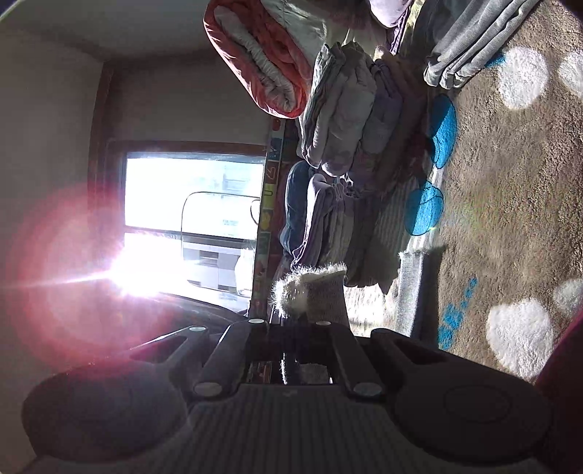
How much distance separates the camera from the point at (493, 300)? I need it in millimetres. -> 188
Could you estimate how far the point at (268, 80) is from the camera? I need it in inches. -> 33.2
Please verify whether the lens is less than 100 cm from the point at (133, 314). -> No
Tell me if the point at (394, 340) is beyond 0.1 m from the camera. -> No
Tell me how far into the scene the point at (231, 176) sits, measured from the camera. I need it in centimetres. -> 202.1
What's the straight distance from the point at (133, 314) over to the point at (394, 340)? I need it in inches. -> 107.2
